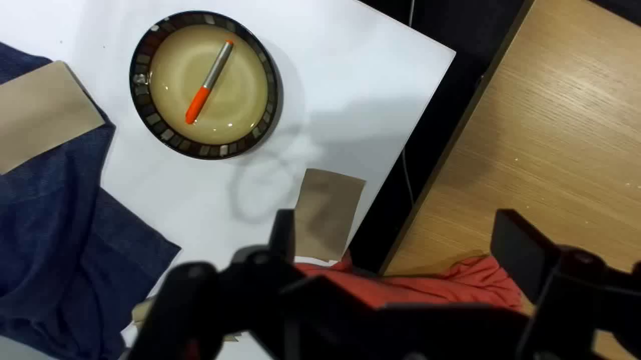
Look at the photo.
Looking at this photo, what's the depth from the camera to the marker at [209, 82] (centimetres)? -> The marker at [209, 82] is at a depth of 53.5 centimetres.
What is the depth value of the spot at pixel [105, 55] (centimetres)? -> The depth of the spot at pixel [105, 55] is 53.1 centimetres.
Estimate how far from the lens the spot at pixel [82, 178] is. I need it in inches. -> In camera coordinates, the spot at pixel [82, 178] has a depth of 23.0 inches.
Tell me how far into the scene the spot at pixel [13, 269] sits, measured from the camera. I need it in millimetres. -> The spot at pixel [13, 269] appears at a camera distance of 573 millimetres.
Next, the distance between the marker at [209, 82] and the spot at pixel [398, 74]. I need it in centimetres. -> Between the marker at [209, 82] and the spot at pixel [398, 74], the distance is 28.3 centimetres.
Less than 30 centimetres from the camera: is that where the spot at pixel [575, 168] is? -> no
